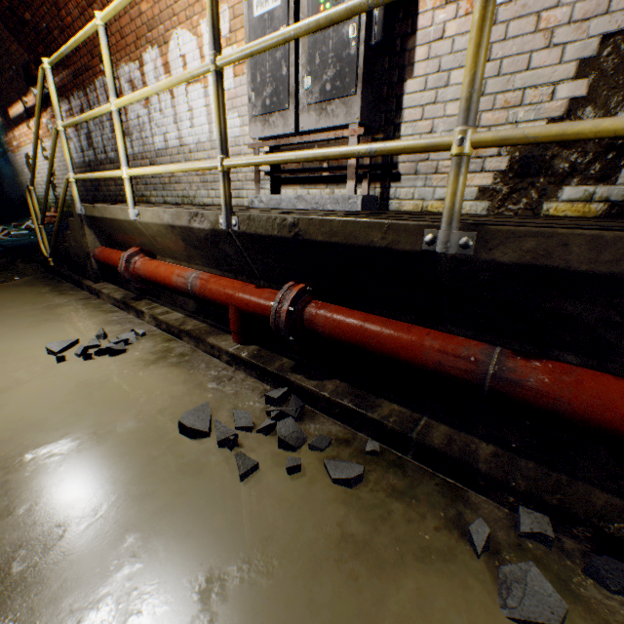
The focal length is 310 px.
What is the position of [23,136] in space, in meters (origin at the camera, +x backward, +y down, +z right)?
(-8.47, -4.75, -7.82)

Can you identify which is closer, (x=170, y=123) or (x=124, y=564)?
(x=124, y=564)

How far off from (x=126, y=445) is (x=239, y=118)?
3406mm

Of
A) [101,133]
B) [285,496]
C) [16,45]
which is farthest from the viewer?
[16,45]

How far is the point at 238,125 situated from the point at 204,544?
3.79m

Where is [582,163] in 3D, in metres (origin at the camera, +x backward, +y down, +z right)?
(-1.84, -0.88, 1.60)

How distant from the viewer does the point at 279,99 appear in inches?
105

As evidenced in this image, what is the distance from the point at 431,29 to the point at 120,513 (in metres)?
3.20

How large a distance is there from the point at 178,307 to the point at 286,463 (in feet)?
6.38

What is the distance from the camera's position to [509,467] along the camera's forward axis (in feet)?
3.84

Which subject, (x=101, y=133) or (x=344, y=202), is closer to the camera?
(x=344, y=202)

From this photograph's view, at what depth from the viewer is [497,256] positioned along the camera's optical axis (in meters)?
1.03

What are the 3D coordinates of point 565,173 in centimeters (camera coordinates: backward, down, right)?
(-190, -85, 154)

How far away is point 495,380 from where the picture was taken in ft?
3.72

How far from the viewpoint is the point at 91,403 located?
1.71 metres

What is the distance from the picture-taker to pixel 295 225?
1539 mm

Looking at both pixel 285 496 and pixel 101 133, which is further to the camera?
pixel 101 133

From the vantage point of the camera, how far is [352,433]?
1.51 m

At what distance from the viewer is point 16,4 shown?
17.0 feet

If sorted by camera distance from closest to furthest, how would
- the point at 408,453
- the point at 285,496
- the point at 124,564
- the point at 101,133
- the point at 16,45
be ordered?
the point at 124,564
the point at 285,496
the point at 408,453
the point at 101,133
the point at 16,45

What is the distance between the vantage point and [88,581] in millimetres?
913

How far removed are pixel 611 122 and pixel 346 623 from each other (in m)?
1.46

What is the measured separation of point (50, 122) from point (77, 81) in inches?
83.9
